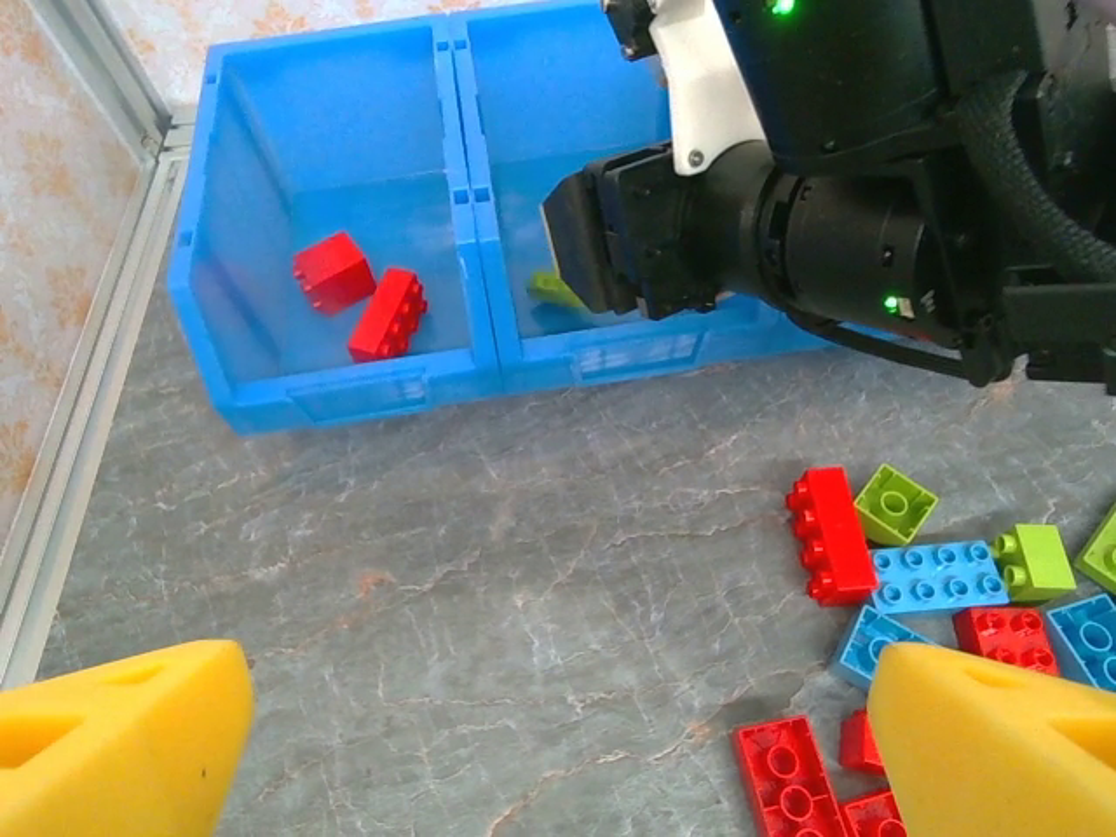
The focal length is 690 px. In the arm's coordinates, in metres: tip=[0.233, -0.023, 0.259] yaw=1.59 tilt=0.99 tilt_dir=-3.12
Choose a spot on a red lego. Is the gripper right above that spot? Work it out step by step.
Red lego: at (834, 558)
Where the gripper would land: (572, 779)
Error right in the image ≈ 0.127 m
Error up in the image ≈ 0.092 m
Image right, in the arm's axes = (cos(yaw), sin(yaw)) = (cos(1.59), sin(1.59)) = (-0.019, 1.000)
Image up, in the arm's axes = (-sin(yaw), cos(yaw)) = (-1.000, -0.019)
Move = error right * image right + error up * image up = 0.127 * (-0.019, 1.000) + 0.092 * (-1.000, -0.019) = (-0.094, 0.125) m
New position = tip + move = (0.233, -0.023) + (-0.094, 0.125) = (0.139, 0.102) m
Distance to move = sqrt((-0.094)^2 + 0.125^2) = 0.156 m
Lined up (within 0.02 m)? 0.156 >= 0.02, so no
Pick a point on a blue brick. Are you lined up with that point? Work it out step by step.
Blue brick: at (935, 576)
Where the gripper would land: (572, 779)
Error right in the image ≈ 0.179 m
Error up in the image ≈ 0.086 m
Image right, in the arm's axes = (cos(yaw), sin(yaw)) = (cos(1.59), sin(1.59)) = (-0.019, 1.000)
Image up, in the arm's axes = (-sin(yaw), cos(yaw)) = (-1.000, -0.019)
Move = error right * image right + error up * image up = 0.179 * (-0.019, 1.000) + 0.086 * (-1.000, -0.019) = (-0.089, 0.177) m
New position = tip + move = (0.233, -0.023) + (-0.089, 0.177) = (0.144, 0.154) m
Distance to move = sqrt((-0.089)^2 + 0.177^2) = 0.198 m
Lined up (within 0.02 m)? 0.198 >= 0.02, so no
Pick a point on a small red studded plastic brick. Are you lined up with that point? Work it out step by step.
Small red studded plastic brick: at (785, 776)
Where the gripper would land: (572, 779)
Error right in the image ≈ 0.091 m
Error up in the image ≈ -0.001 m
Image right, in the arm's axes = (cos(yaw), sin(yaw)) = (cos(1.59), sin(1.59)) = (-0.019, 1.000)
Image up, in the arm's axes = (-sin(yaw), cos(yaw)) = (-1.000, -0.019)
Move = error right * image right + error up * image up = 0.091 * (-0.019, 1.000) + (-0.001) * (-1.000, -0.019) = (-0.001, 0.091) m
New position = tip + move = (0.233, -0.023) + (-0.001, 0.091) = (0.232, 0.068) m
Distance to move = sqrt((-0.001)^2 + 0.091^2) = 0.091 m
Lined up (within 0.02 m)? 0.091 >= 0.02, so no
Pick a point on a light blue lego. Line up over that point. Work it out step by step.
Light blue lego: at (1083, 626)
Where the gripper would land: (572, 779)
Error right in the image ≈ 0.238 m
Error up in the image ≈ 0.059 m
Image right, in the arm's axes = (cos(yaw), sin(yaw)) = (cos(1.59), sin(1.59)) = (-0.019, 1.000)
Image up, in the arm's axes = (-sin(yaw), cos(yaw)) = (-1.000, -0.019)
Move = error right * image right + error up * image up = 0.238 * (-0.019, 1.000) + 0.059 * (-1.000, -0.019) = (-0.064, 0.237) m
New position = tip + move = (0.233, -0.023) + (-0.064, 0.237) = (0.169, 0.214) m
Distance to move = sqrt((-0.064)^2 + 0.237^2) = 0.245 m
Already lined up (within 0.02 m)? 0.245 >= 0.02, so no
